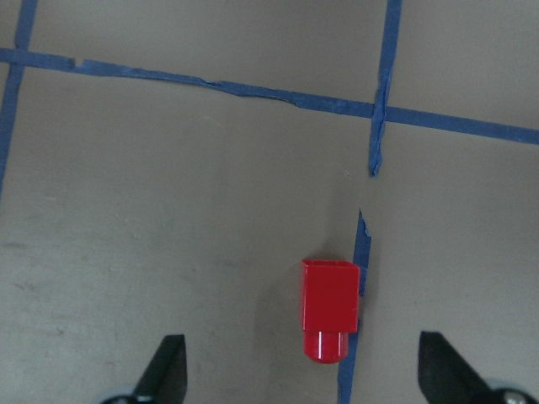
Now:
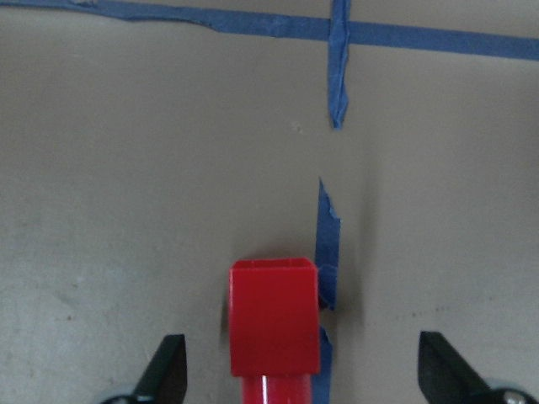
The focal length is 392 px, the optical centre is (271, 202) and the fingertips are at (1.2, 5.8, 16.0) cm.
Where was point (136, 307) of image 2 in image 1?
[233, 286]
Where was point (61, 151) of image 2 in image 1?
[189, 181]
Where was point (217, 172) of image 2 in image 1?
[292, 201]
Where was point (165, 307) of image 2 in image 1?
[252, 287]
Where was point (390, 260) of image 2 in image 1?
[402, 266]
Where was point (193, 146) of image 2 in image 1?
[277, 183]
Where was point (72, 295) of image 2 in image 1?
[191, 276]
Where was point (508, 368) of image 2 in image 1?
[475, 344]
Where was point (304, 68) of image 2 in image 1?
[354, 135]
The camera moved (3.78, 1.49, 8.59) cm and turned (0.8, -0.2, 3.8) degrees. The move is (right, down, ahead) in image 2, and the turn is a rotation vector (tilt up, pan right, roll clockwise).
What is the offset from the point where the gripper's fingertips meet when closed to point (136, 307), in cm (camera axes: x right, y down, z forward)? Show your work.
In image 1: (233, 286)
Lens distortion: small
With the camera's turn undone = (233, 286) rotated by (-0.8, 0.2, -3.8) degrees = (240, 294)
Parallax in x = 240 - 136 = 104 px
Pixels from centre = 240 - 271 = -31 px
Depth = (focal length * move right - pixels from centre * move ahead) / parallax = (392 * 3.78 - (-31) * 8.59) / 104 = (1481.76 - (-266.29)) / 104 = 1748.05 / 104 = 16.8 cm
Right of the camera = (x - centre x) * depth / focal length = (136 - 271) * 16.8 / 392 = -5.8 cm
Down from the camera = (y - centre y) * depth / focal length = (307 - 202) * 16.8 / 392 = 4.5 cm
Offset = (right, down, depth) - fingertips = (-5.8, 4.5, 16.8) - (1.2, 5.8, 16.0) = (-7.0, -1.3, 0.8) cm
Would closing now pinch that exact spot? no
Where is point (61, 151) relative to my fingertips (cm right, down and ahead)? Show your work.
In image 1: (189, 181)
Lens distortion: small
With the camera's turn undone = (189, 181) rotated by (-0.8, 0.2, -3.8) degrees = (189, 192)
Parallax in x = 189 - 61 = 128 px
Pixels from centre = 189 - 271 = -82 px
Depth = (focal length * move right - pixels from centre * move ahead) / parallax = (392 * 3.78 - (-82) * 8.59) / 128 = (1481.76 - (-704.38)) / 128 = 2186.14 / 128 = 17.1 cm
Right of the camera = (x - centre x) * depth / focal length = (61 - 271) * 17.1 / 392 = -9.2 cm
Down from the camera = (y - centre y) * depth / focal length = (151 - 202) * 17.1 / 392 = -2.2 cm
Offset = (right, down, depth) - fingertips = (-9.2, -2.2, 17.1) - (1.2, 5.8, 16.0) = (-10.4, -8.0, 1.1) cm
Would closing now pinch that exact spot? no
